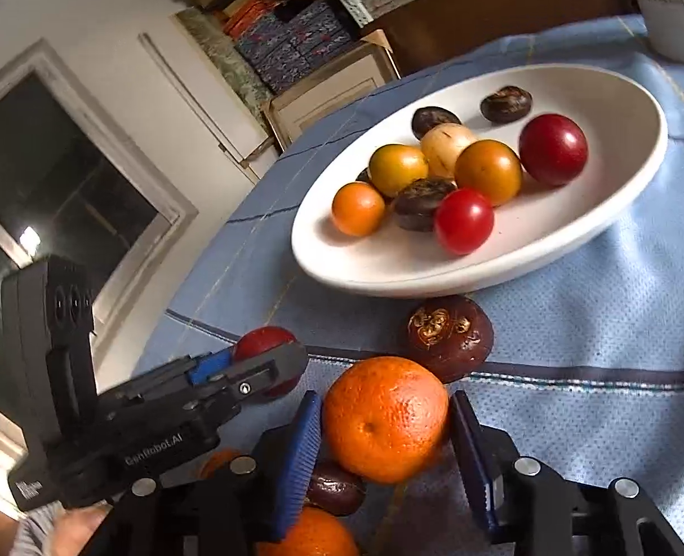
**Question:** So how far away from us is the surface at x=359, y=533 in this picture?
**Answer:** roughly 11.0 cm

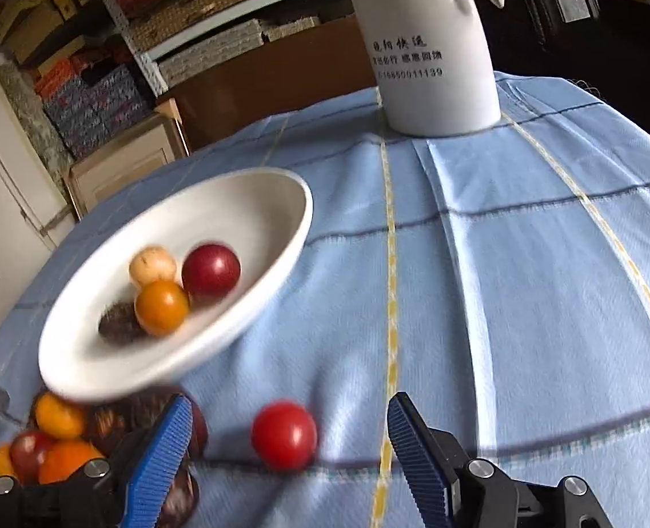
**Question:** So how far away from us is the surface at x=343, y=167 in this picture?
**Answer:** roughly 35.1 cm

